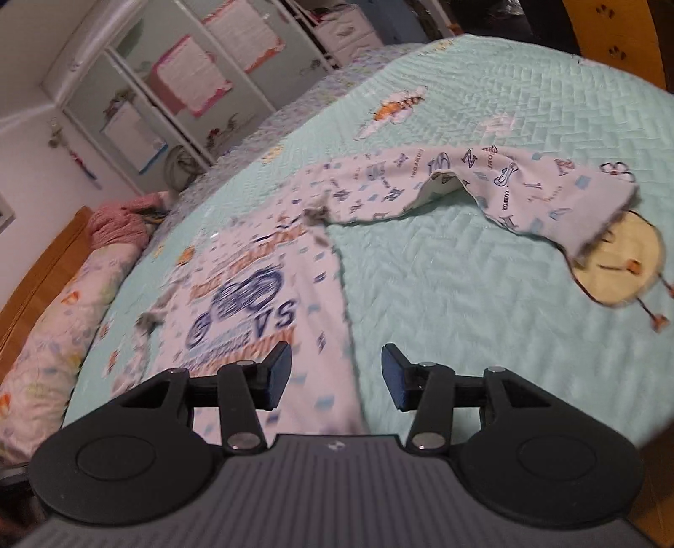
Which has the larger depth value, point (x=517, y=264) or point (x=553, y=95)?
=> point (x=553, y=95)
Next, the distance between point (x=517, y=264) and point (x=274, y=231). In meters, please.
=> 0.330 meters
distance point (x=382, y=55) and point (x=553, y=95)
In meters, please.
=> 1.029 meters
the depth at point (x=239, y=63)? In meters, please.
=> 1.924 meters
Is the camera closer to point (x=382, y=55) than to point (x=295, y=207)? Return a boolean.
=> false
